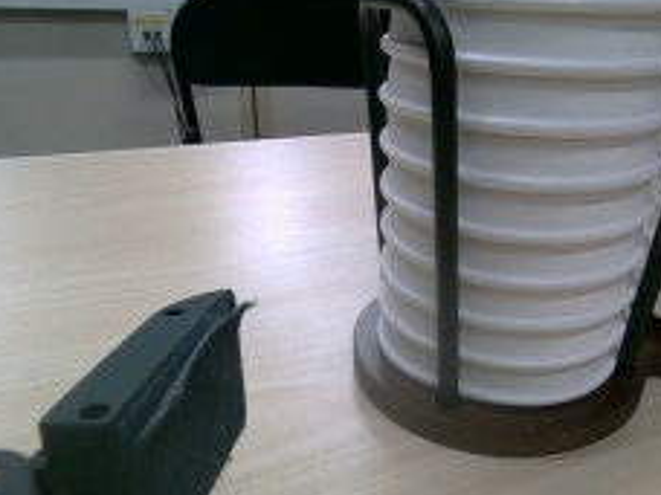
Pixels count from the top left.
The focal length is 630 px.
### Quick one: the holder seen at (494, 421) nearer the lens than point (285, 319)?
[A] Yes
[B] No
[A] Yes

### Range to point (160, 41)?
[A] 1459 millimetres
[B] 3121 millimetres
[A] 1459 millimetres

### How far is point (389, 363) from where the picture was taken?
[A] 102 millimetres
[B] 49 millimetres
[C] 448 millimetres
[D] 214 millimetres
[D] 214 millimetres

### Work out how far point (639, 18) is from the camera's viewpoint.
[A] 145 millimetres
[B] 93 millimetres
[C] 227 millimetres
[A] 145 millimetres

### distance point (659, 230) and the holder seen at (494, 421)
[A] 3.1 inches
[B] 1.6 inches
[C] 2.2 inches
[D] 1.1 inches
[A] 3.1 inches

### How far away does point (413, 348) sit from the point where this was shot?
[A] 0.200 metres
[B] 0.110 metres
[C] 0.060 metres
[A] 0.200 metres

